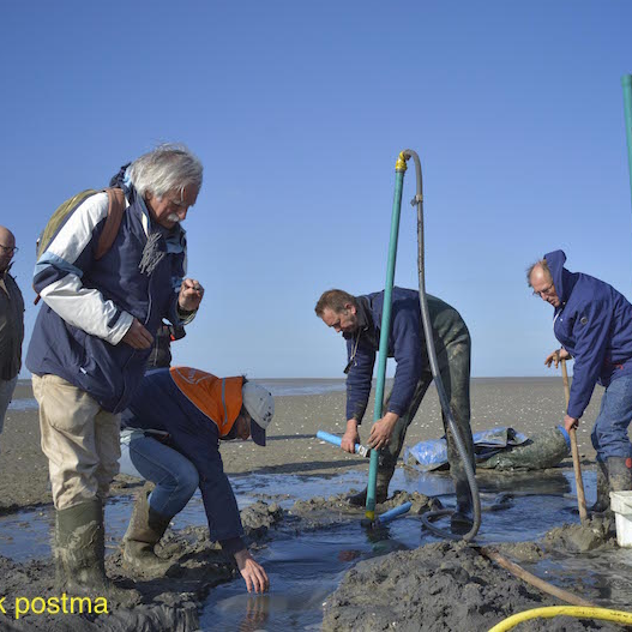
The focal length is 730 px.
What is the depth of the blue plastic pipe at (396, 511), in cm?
599.4
